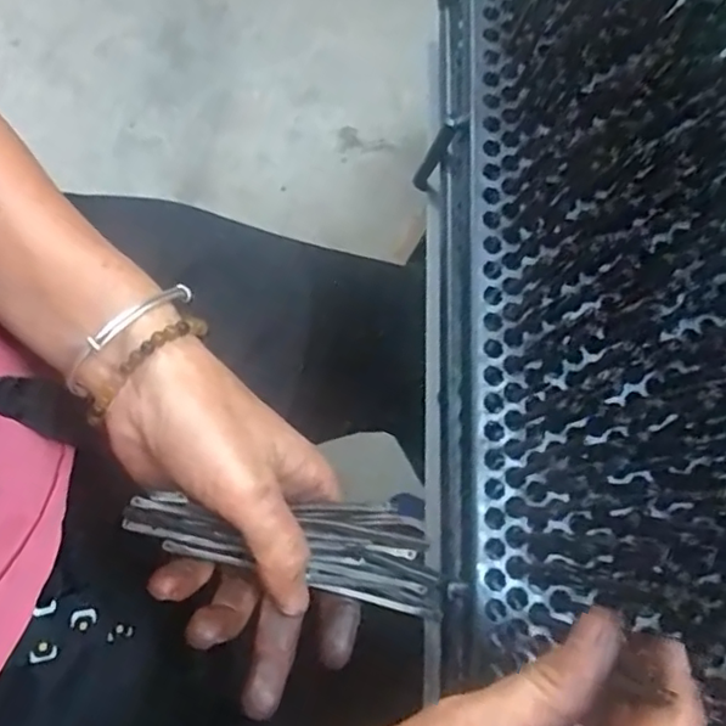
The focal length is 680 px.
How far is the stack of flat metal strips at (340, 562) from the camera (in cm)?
27.3
